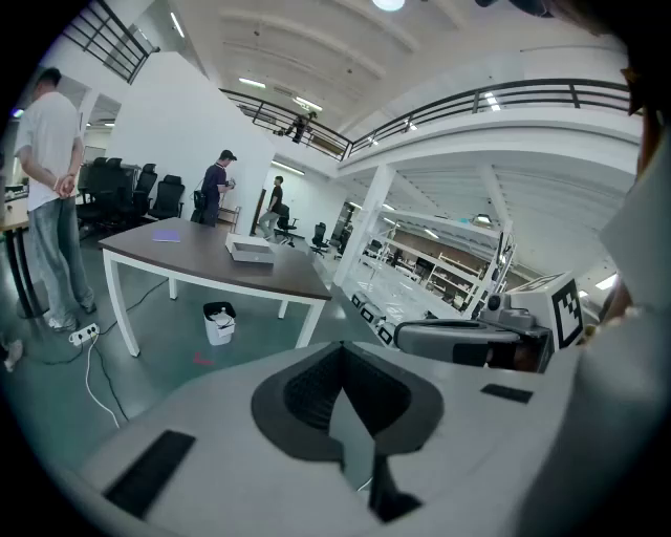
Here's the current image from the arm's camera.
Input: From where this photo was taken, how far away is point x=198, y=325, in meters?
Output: 1.04 m.
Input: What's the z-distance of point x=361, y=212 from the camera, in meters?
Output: 2.83 m.
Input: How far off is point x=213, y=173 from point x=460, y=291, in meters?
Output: 8.15 m.
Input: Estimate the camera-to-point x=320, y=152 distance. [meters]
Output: 4.19 m.
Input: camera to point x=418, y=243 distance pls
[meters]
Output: 7.49 m.
